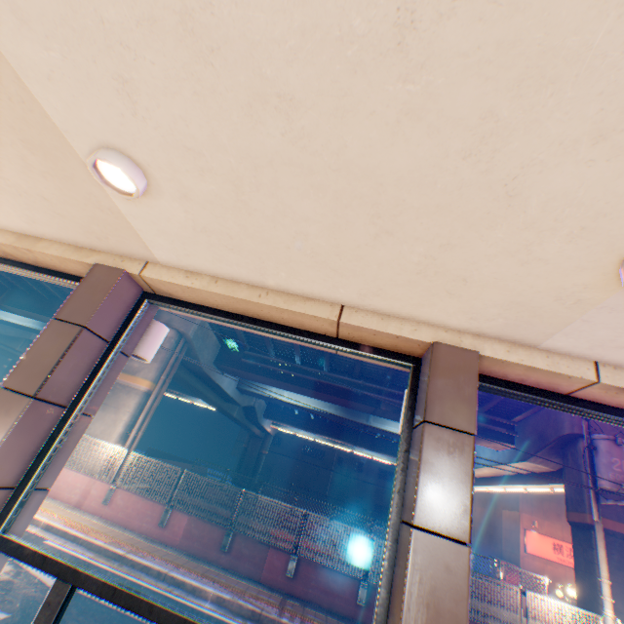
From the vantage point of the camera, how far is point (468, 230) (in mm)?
1502

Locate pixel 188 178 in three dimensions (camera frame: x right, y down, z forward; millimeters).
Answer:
(-688, -742, 1740)

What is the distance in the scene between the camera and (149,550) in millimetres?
9477

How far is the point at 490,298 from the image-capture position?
1880 millimetres

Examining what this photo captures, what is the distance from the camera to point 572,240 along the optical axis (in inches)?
54.6

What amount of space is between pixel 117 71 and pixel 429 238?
1.59 meters

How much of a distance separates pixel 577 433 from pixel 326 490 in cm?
4332

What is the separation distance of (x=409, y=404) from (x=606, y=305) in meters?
1.28

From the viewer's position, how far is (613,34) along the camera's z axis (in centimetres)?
83

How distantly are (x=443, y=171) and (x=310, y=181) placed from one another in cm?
60

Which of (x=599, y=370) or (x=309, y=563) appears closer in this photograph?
(x=599, y=370)

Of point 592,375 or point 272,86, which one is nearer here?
point 272,86

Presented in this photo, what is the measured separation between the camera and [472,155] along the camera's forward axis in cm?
120

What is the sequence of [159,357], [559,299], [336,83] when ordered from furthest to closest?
1. [159,357]
2. [559,299]
3. [336,83]

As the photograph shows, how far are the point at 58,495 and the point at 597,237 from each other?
16143 millimetres

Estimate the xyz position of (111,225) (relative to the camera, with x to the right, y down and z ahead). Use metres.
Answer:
(-1.55, -0.67, 2.41)

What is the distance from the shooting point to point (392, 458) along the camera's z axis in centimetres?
3628

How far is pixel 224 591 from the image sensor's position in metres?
8.41

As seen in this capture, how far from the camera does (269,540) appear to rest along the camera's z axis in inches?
406

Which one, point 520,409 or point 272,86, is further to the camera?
point 520,409

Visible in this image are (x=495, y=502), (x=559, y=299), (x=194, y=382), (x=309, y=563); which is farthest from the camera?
(x=495, y=502)

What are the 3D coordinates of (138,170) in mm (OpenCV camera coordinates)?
(-985, -807, 1775)

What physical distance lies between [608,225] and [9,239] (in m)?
4.45
